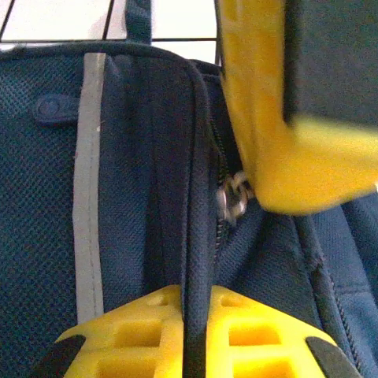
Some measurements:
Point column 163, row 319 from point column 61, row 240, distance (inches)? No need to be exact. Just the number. 3
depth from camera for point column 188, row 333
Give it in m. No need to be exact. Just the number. 0.07
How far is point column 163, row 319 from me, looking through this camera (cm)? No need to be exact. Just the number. 7
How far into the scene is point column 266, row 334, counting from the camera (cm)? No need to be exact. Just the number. 7
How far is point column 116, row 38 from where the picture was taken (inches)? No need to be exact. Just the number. 11
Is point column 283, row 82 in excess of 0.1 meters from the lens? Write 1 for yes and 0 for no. 0
